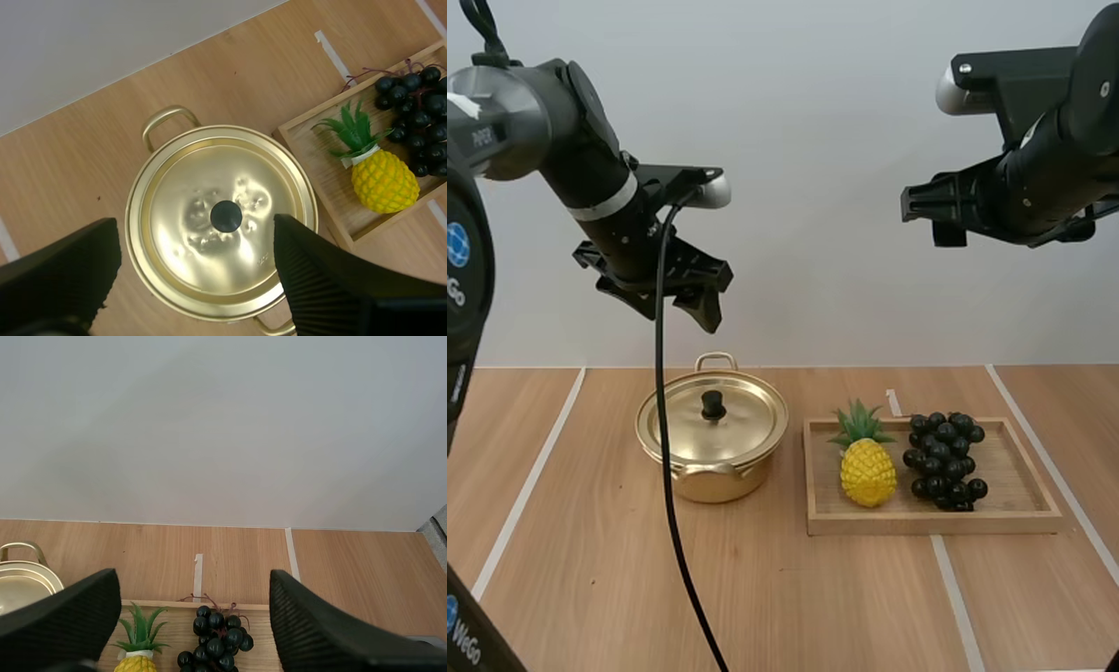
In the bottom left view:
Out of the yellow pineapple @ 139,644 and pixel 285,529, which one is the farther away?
I think pixel 285,529.
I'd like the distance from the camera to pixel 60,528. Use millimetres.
490 mm or so.
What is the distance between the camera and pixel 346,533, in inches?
20.3 in.
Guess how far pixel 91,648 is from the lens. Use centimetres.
Around 9.1 cm.
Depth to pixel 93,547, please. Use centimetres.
47.0 cm from the camera.
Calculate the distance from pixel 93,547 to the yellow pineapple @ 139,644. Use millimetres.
I'd say 211 mm.
